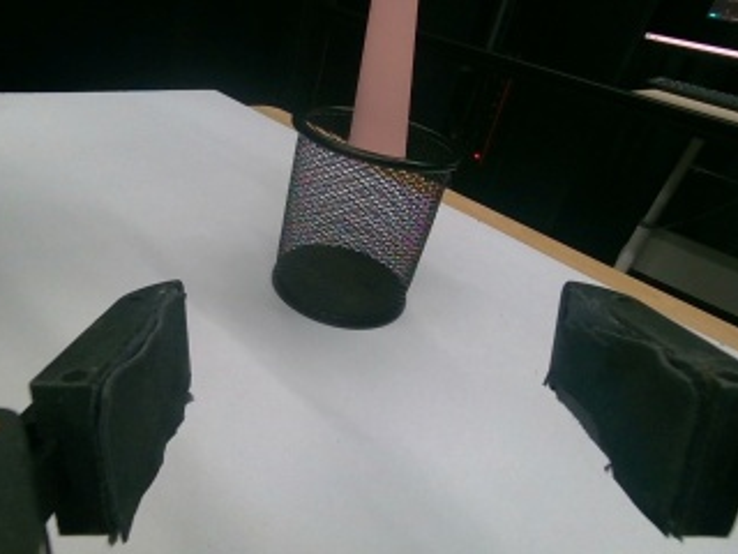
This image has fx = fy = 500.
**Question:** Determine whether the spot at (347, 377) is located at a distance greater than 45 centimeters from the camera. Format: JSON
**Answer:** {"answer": false}

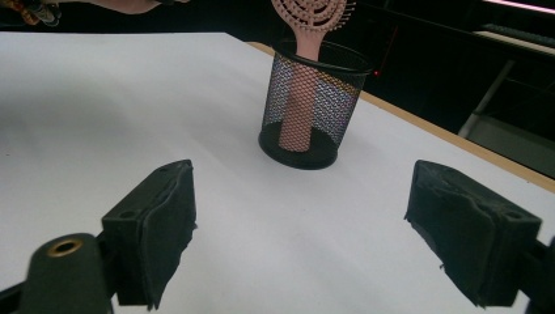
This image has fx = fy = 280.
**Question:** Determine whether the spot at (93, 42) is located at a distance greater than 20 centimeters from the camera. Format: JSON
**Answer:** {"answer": true}

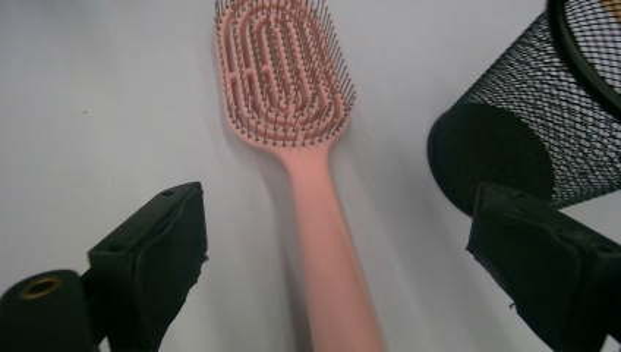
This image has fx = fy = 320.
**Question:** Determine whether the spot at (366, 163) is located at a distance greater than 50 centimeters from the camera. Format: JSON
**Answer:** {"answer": false}

